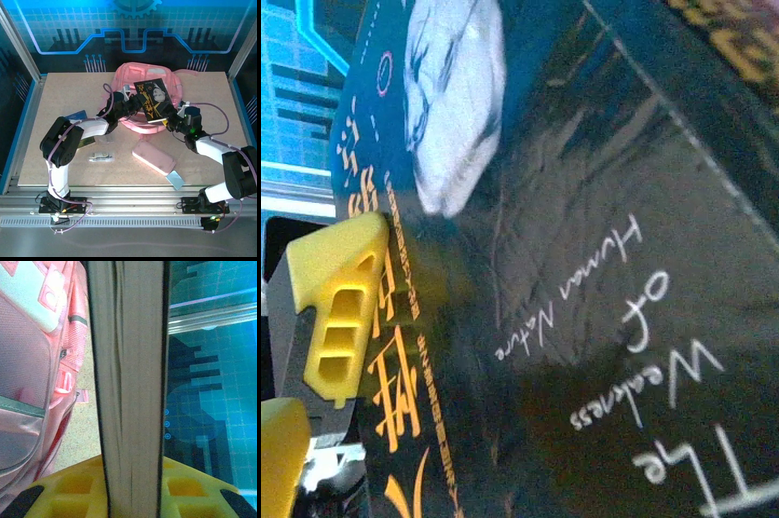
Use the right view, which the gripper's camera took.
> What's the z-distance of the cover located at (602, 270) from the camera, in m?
0.060 metres
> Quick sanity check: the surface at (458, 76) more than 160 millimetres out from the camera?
no
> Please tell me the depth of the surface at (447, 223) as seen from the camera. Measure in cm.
9.9 centimetres
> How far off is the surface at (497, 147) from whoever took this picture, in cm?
8.4 centimetres
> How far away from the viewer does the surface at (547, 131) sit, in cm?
7.2 centimetres
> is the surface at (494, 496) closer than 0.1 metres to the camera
yes
